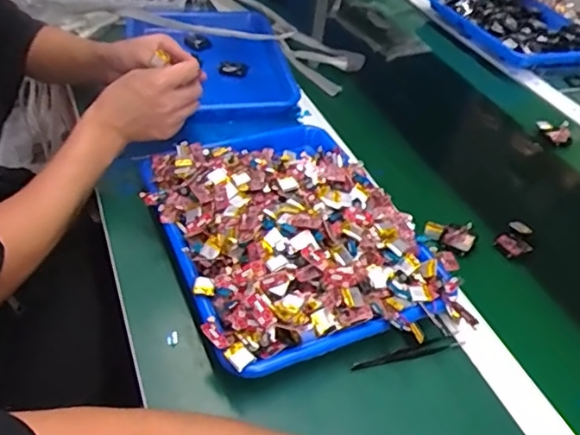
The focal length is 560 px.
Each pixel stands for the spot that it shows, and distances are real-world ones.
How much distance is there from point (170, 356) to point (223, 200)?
0.530ft

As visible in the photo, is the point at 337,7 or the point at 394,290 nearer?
the point at 394,290

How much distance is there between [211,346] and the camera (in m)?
0.480

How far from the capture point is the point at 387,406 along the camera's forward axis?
49.7 centimetres

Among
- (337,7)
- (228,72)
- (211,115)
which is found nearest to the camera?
(211,115)

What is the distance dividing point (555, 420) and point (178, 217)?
41.3 centimetres

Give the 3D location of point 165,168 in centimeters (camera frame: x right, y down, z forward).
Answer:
(-14.2, -5.6, 64.0)

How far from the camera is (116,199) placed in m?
0.656

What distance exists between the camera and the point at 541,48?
981mm

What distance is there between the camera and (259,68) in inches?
36.55

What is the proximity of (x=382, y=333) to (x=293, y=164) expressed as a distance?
215 mm

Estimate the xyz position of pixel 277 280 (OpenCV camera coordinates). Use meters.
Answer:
(-0.011, 0.058, 0.509)

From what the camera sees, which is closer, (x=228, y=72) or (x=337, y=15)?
(x=228, y=72)

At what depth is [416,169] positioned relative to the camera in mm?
942

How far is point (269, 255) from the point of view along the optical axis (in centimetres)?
52.0

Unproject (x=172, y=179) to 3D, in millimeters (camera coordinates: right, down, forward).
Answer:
(-132, -43, 631)

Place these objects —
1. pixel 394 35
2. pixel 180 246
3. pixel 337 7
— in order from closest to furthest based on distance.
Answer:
pixel 180 246 < pixel 394 35 < pixel 337 7

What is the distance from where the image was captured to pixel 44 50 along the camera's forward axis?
2.611 ft

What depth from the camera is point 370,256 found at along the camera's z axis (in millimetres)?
558

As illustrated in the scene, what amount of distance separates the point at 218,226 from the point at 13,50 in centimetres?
50.5

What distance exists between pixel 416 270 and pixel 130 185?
1.126 ft

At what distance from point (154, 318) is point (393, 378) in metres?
0.234
